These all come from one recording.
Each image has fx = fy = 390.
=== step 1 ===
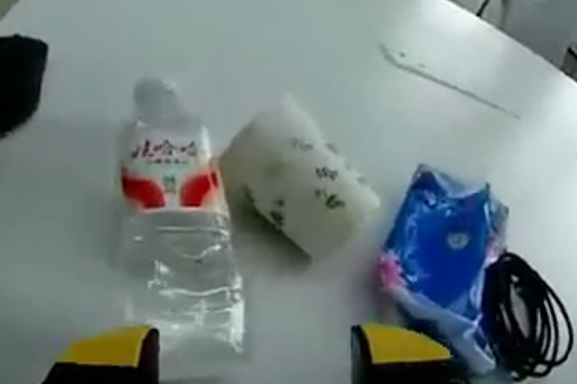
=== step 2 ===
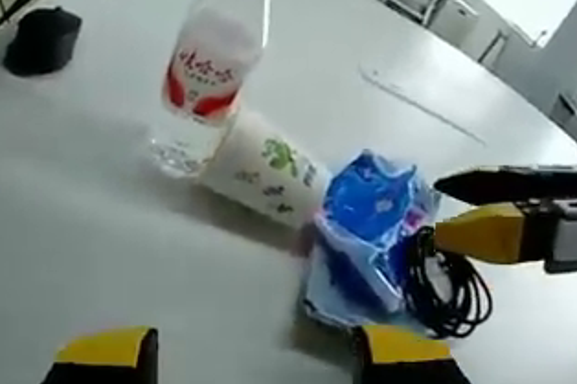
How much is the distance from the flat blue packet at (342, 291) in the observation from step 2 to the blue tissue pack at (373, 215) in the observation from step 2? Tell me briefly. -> About 3.0 inches, straight-line.
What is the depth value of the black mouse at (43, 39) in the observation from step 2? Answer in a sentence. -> That's 11.1 inches.
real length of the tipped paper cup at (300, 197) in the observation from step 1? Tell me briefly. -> Roughly 3.3 inches.
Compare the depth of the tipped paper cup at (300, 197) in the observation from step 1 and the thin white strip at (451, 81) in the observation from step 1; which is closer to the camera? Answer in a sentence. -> The tipped paper cup is nearer the lens.
